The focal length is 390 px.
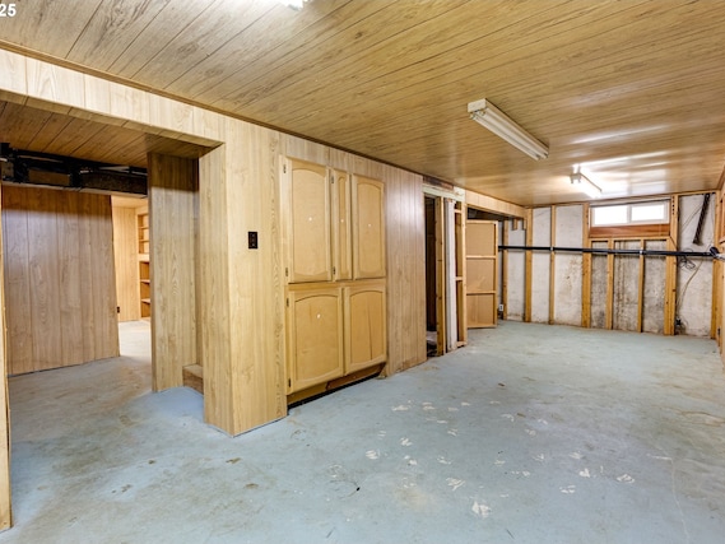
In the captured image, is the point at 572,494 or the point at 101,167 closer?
the point at 572,494

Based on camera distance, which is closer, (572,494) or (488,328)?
(572,494)

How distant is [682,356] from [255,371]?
507 centimetres

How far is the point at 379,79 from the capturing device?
2181 millimetres

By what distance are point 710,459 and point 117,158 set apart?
5482 mm

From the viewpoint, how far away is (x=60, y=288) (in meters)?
4.50

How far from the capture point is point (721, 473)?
218 cm

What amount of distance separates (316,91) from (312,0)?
0.83m

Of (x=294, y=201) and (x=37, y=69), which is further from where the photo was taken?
(x=294, y=201)

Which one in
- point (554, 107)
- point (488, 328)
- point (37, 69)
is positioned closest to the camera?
point (37, 69)

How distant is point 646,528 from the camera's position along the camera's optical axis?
1746 millimetres

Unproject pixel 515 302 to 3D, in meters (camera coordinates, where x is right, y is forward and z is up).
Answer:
(2.99, 7.57, -0.60)

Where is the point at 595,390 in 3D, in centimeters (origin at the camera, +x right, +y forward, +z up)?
(214, 354, -109)

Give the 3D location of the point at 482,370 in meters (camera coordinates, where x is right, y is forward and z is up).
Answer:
(1.31, 4.23, -1.07)

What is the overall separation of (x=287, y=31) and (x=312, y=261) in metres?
1.80

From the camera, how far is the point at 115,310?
4.84 m

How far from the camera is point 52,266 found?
4444mm

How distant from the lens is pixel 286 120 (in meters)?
2.80

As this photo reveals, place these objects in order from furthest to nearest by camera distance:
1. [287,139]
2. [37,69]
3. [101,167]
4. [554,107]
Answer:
[101,167] > [287,139] > [554,107] > [37,69]

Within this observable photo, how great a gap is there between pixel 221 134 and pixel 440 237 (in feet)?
9.90

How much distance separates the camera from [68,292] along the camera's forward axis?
4.56m

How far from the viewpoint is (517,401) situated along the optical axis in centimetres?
329

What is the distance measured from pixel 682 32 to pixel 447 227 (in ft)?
10.8
